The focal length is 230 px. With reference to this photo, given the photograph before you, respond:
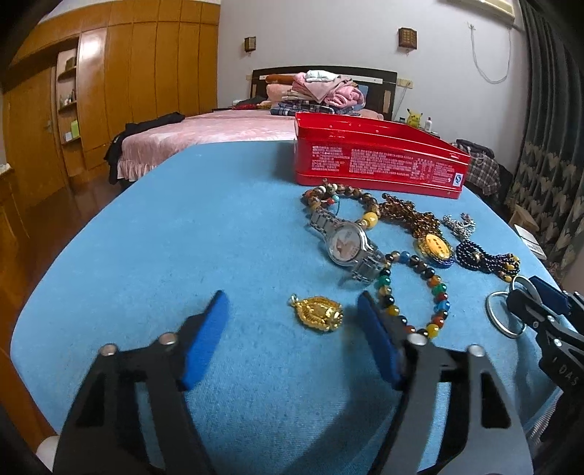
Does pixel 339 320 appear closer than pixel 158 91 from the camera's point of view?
Yes

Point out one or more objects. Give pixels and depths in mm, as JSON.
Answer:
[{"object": "blue cloth", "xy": [183, 227], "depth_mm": 181}, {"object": "gold pendant", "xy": [318, 313], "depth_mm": 112}]

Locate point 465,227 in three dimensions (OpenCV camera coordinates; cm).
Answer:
(18.6, -1.3, 19.0)

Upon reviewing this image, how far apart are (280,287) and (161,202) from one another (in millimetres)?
182

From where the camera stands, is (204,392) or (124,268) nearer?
(204,392)

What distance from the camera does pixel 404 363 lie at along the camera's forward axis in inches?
2.39

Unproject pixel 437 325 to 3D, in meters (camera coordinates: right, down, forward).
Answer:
(0.082, 0.049, 0.103)

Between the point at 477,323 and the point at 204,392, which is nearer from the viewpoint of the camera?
the point at 204,392

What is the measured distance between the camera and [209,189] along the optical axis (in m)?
0.245

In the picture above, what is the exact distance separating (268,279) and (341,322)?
52mm

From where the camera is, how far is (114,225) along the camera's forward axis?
181mm

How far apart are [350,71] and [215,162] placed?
245.7 cm

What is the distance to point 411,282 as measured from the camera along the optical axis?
136 mm

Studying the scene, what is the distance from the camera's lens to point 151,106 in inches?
87.07

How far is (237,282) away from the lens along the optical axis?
0.134 m

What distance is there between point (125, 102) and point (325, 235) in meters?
3.271

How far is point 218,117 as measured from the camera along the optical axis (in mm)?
1436

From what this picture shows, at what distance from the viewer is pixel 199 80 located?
2.637 m
